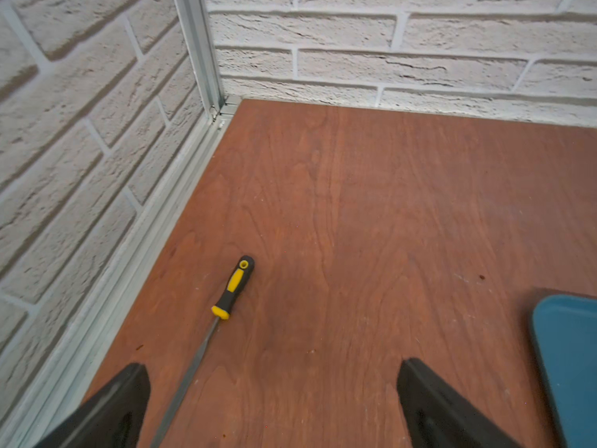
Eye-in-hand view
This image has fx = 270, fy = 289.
Relative to the jaws, the side-to-side position of the screwdriver near 243,269 is 3.4 cm to the left.
Compared with the fingertips, the scratched blue tray near 584,335 sits off to the side by 25.3 cm to the right.
